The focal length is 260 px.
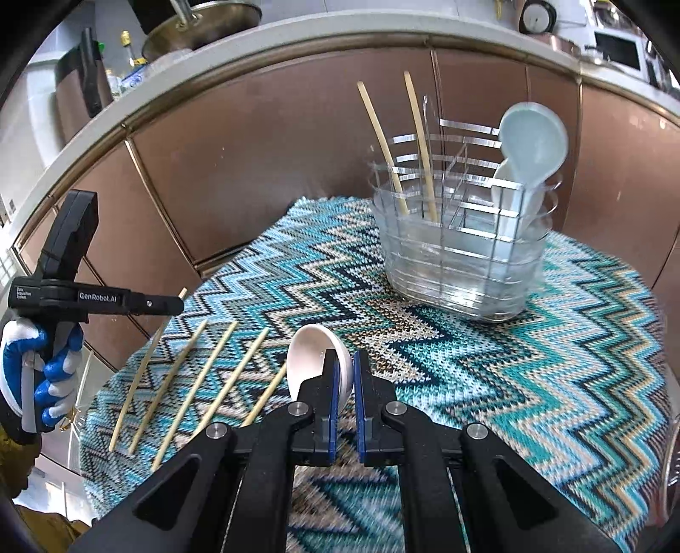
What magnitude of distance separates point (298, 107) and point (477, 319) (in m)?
0.402

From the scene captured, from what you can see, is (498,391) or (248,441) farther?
(498,391)

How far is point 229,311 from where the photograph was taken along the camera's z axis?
0.290 meters

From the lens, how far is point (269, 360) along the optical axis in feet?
0.749

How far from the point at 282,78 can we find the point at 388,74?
7.14 inches

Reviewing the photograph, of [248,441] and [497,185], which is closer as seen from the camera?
[248,441]

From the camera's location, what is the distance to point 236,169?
15.30 inches

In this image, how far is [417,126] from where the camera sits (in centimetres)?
18.0

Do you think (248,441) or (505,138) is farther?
(505,138)

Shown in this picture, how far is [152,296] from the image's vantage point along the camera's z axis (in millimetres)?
188

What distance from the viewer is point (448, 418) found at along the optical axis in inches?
6.23

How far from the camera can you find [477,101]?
1.291ft

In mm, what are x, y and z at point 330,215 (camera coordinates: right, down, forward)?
(-24, -116, 398)

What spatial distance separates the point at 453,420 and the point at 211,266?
19.92 inches

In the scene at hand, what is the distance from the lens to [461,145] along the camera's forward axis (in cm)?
45.9

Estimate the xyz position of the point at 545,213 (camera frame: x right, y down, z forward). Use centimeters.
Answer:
(13.4, -5.1, 13.3)

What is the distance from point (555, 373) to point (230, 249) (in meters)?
0.537
